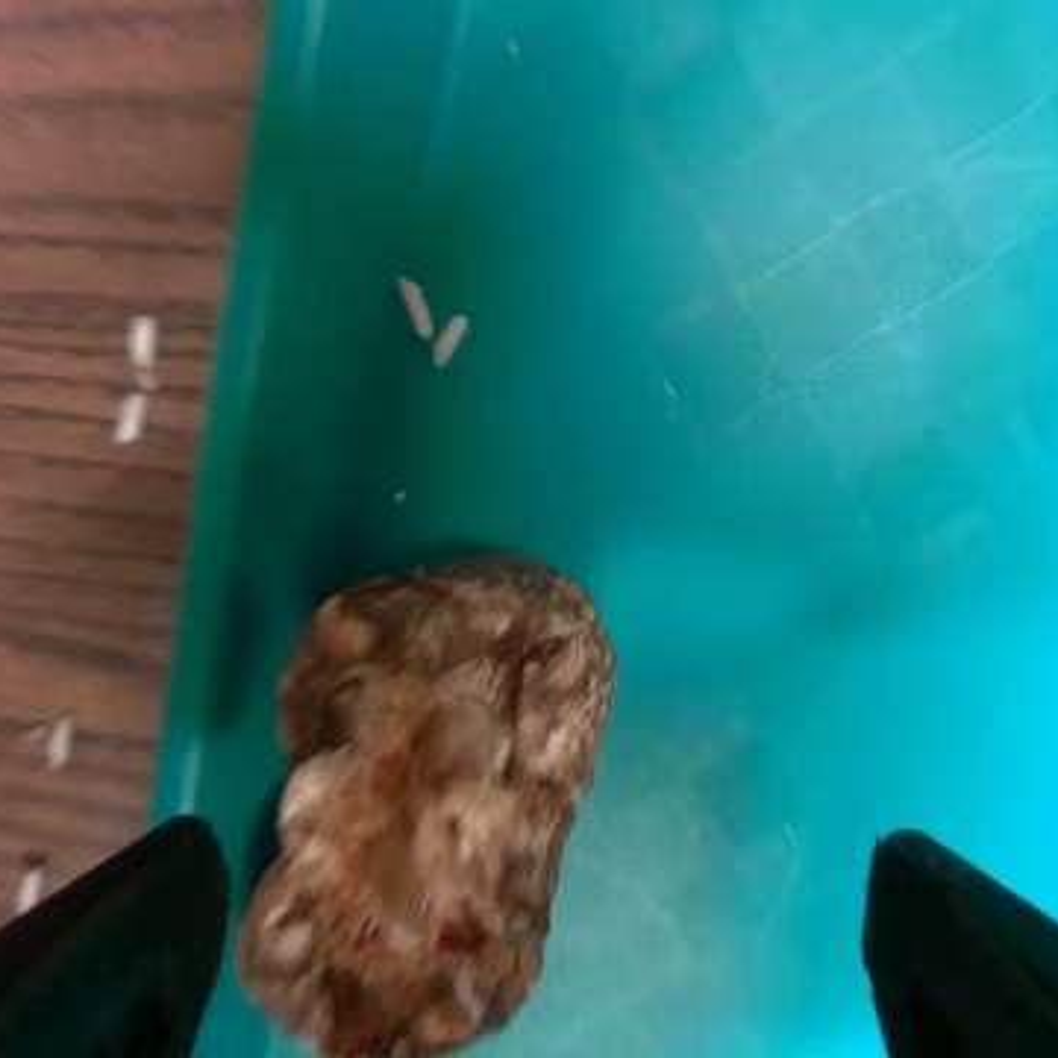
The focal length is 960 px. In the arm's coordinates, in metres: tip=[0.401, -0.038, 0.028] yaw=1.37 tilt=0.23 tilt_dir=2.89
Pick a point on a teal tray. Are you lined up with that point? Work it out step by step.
Teal tray: pixel (1018, 442)
Spot straight below the gripper: (541, 838)
Gap right in the image: about 0.058 m
Gap up in the image: about 0.039 m
Image right, in the arm's axes = (cos(yaw), sin(yaw)) = (cos(1.37), sin(1.37)) = (0.199, 0.980)
Image up, in the arm's axes = (-sin(yaw), cos(yaw)) = (-0.980, 0.199)
Move = gap right * image right + gap up * image up = 0.058 * (0.199, 0.980) + 0.039 * (-0.980, 0.199) = (-0.027, 0.065) m
Goal = tip + move = (0.401, -0.038) + (-0.027, 0.065) = (0.374, 0.027) m
Length of the move = sqrt((-0.027)^2 + 0.065^2) = 0.070 m
Lined up (within 0.02 m)? 0.070 >= 0.02, so no
